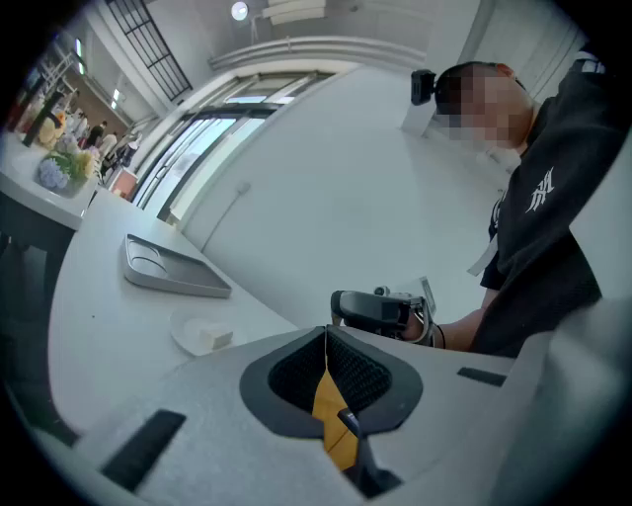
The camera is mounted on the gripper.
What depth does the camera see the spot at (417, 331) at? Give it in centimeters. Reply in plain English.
The distance from the camera to the spot at (417, 331) is 16.7 cm.
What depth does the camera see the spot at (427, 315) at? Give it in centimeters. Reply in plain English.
The distance from the camera to the spot at (427, 315) is 16.8 cm.
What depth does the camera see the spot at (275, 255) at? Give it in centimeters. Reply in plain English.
The distance from the camera to the spot at (275, 255) is 80.9 cm.
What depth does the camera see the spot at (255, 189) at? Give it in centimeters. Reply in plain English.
The distance from the camera to the spot at (255, 189) is 93.1 cm.
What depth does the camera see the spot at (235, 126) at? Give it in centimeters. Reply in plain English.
The distance from the camera to the spot at (235, 126) is 159.4 cm.
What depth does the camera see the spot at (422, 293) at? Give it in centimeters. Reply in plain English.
The distance from the camera to the spot at (422, 293) is 19.5 cm.
